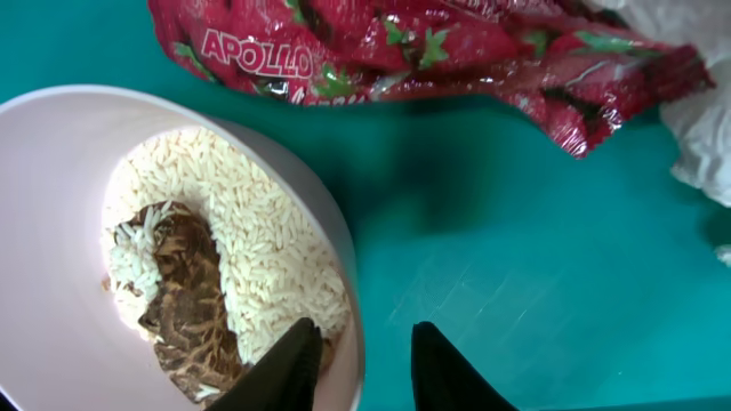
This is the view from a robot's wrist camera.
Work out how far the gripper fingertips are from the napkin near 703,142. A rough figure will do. 0.09 metres.
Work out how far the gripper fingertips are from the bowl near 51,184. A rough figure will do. 0.11 metres.
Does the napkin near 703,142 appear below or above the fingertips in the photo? Above.
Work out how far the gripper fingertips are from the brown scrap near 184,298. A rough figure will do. 0.06 metres.
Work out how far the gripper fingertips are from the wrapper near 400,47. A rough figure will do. 0.07 metres.
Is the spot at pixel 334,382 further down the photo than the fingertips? Yes.
